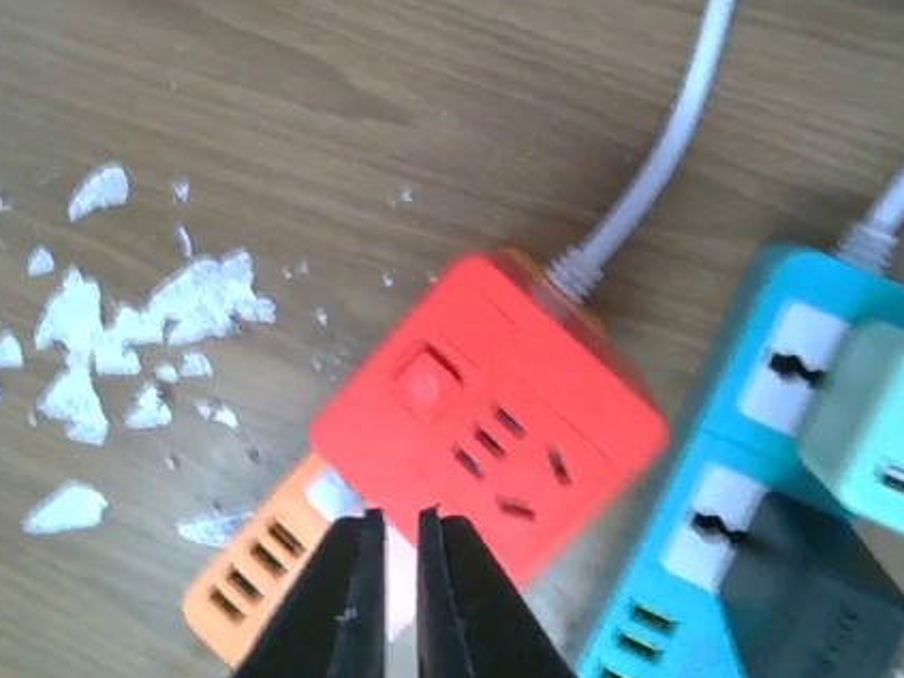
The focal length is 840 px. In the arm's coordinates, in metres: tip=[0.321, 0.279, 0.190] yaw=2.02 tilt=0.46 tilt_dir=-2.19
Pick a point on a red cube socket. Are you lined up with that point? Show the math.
Red cube socket: at (496, 413)
Spot straight below the gripper: (498, 401)
Offset right in the image ≈ 0.000 m
Offset up in the image ≈ -0.003 m
Image right, in the arm's axes = (cos(yaw), sin(yaw)) = (cos(2.02), sin(2.02)) = (-0.434, 0.901)
Image up, in the arm's axes = (-sin(yaw), cos(yaw)) = (-0.901, -0.434)
Move = offset right · image right + offset up · image up = 0.000 · (-0.434, 0.901) + (-0.003) · (-0.901, -0.434) = (0.003, 0.001) m
New position = tip + move = (0.321, 0.279) + (0.003, 0.001) = (0.324, 0.280) m
Distance to move = √(0.003² + 0.001²) = 0.003 m
Lined up (within 0.02 m)? 0.003 < 0.02, so yes
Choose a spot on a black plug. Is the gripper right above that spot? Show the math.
Black plug: at (819, 621)
Spot straight below the gripper: (498, 401)
Offset right in the image ≈ 0.068 m
Offset up in the image ≈ -0.050 m
Image right, in the arm's axes = (cos(yaw), sin(yaw)) = (cos(2.02), sin(2.02)) = (-0.434, 0.901)
Image up, in the arm's axes = (-sin(yaw), cos(yaw)) = (-0.901, -0.434)
Move = offset right · image right + offset up · image up = 0.068 · (-0.434, 0.901) + (-0.050) · (-0.901, -0.434) = (0.016, 0.083) m
New position = tip + move = (0.321, 0.279) + (0.016, 0.083) = (0.337, 0.362) m
Distance to move = √(0.016² + 0.083²) = 0.085 m
Lined up (within 0.02 m)? 0.085 ≥ 0.02, so no
